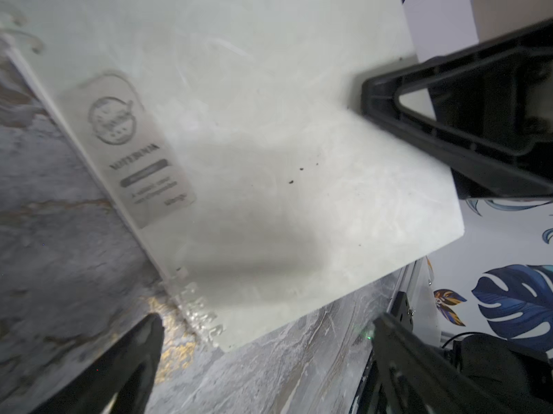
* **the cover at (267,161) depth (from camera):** 10.9 centimeters
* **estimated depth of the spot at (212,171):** 10.5 centimeters
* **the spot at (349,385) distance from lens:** 25.8 centimeters
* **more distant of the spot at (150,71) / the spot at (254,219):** The spot at (254,219)
